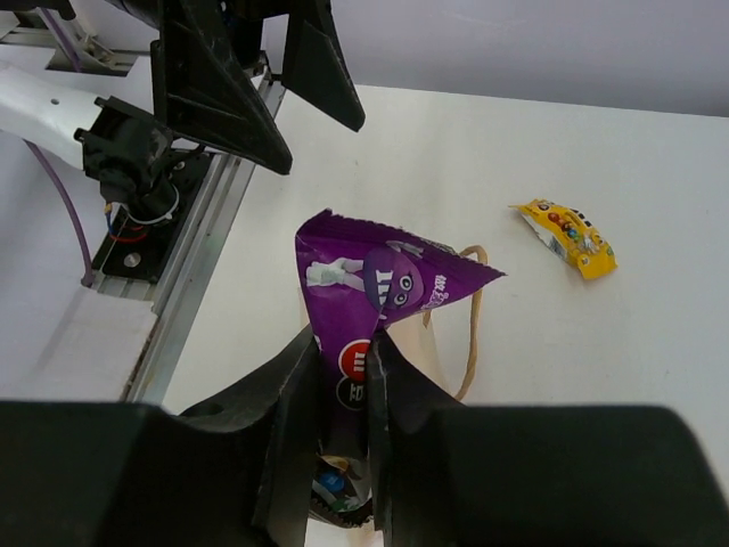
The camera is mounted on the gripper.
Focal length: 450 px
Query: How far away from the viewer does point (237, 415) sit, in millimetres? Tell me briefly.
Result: Roughly 71 millimetres.
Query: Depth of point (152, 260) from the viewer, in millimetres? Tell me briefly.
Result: About 529 millimetres.
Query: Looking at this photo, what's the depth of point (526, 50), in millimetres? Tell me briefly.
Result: 621 millimetres, roughly.
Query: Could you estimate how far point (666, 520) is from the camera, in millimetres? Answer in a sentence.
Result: I'd say 29 millimetres.
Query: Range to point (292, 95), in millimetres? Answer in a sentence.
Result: It's 671 millimetres away.
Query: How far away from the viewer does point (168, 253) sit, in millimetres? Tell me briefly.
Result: About 535 millimetres from the camera.
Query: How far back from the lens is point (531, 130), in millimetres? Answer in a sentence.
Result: It's about 613 millimetres away.
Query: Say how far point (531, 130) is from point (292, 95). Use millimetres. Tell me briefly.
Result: 352 millimetres or so.
